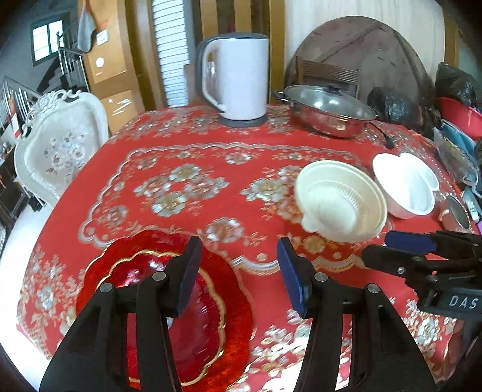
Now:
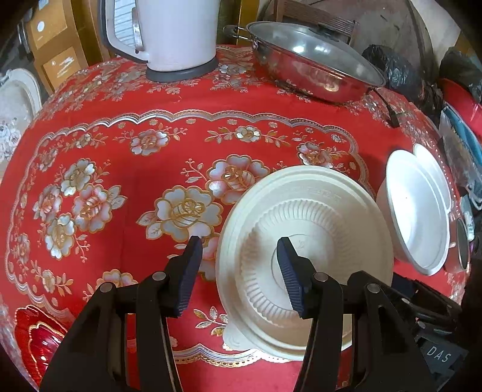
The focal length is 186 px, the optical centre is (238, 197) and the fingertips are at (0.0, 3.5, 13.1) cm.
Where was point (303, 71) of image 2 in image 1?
[322, 119]
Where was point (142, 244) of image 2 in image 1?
[243, 203]
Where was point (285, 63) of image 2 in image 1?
[311, 115]
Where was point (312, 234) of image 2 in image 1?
[338, 199]
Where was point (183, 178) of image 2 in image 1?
[264, 175]
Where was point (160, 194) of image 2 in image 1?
[252, 181]
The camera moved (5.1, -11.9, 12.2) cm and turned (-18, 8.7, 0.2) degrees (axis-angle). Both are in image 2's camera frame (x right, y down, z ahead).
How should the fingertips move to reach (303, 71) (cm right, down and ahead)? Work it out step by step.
Same point in image 1: (322, 119)
Lens distortion: too large to triangulate
Estimated depth ≈ 20.2 cm
Right of the camera ≈ 9.0 cm
Down from the camera ≈ -17.4 cm
Offset = (right, down, depth) - fingertips = (9.0, -17.4, 20.2) - (0.0, 3.5, 13.1) = (9.0, -20.9, 7.1) cm
Between the fingers? no
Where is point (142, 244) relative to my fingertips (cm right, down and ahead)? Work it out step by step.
Same point in image 1: (243, 203)
Lens distortion: significant, but it mostly cancels in the depth
With the camera's turn undone = (243, 203) rotated by (18, -8.7, -0.2) degrees = (214, 143)
Disparity in y = 143 - 244 = -101 px
Pixels from centre = 143 - 197 = -54 px
Depth = (focal length × move down - pixels from centre × move ahead) / disparity = (186 × (-11.9) - (-54) × 12.2) / (-101) = (-2213.4 - (-658.8)) / (-101) = -1554.6 / (-101) = 15.4 cm
Right of the camera ≈ -9.0 cm
Down from the camera ≈ 4.4 cm
Offset = (right, down, depth) - fingertips = (-9.0, 4.4, 15.4) - (0.0, 3.5, 13.1) = (-9.0, 0.9, 2.3) cm
Between the fingers? no
